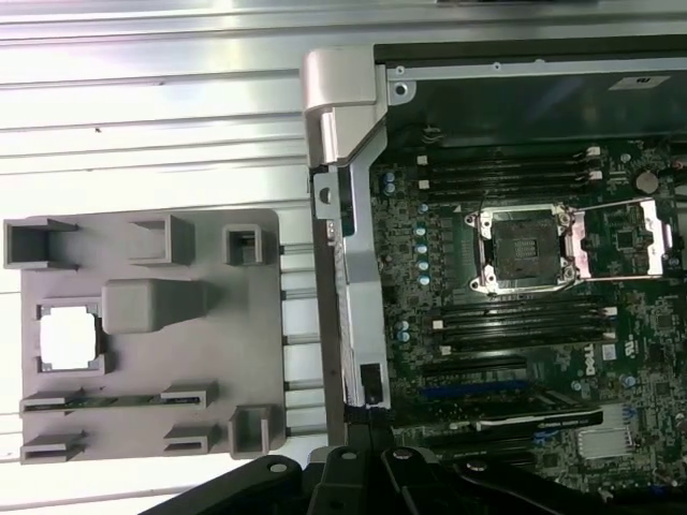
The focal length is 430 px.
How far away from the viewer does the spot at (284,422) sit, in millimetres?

The spot at (284,422) sits about 367 mm away.

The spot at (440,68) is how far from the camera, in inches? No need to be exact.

About 8 in.

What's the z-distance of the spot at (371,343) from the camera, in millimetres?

The camera is 207 mm from the spot at (371,343).

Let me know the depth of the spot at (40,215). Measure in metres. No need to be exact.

The camera is 0.36 m from the spot at (40,215).

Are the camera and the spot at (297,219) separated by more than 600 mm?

no

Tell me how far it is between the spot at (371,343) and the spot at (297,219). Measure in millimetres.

Approximately 195 mm.

